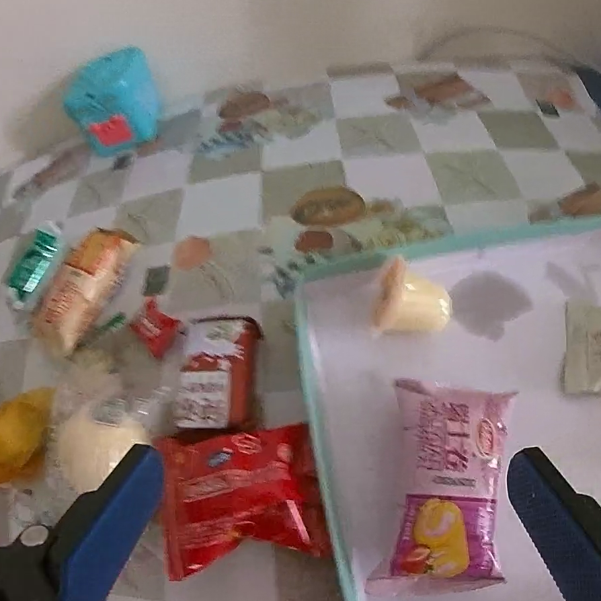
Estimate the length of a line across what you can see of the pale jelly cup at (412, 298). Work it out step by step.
Actual span ≈ 3.3 cm
Opposite edges: (411, 332), (413, 271)
Span in pixels = √((413 − 411)² + (332 − 271)²) = 61 px
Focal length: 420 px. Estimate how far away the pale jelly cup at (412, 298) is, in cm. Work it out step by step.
Depth = focal length × actual span / span in pixels = 420 × 3.3 / 61 = 22.7 cm
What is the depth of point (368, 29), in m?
0.345
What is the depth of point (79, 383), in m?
0.224
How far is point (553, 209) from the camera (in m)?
0.273
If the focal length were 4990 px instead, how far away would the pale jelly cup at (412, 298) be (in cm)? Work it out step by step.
Depth = focal length × actual span / span in pixels = 4990 × 3.3 / 61 = 270.0 cm
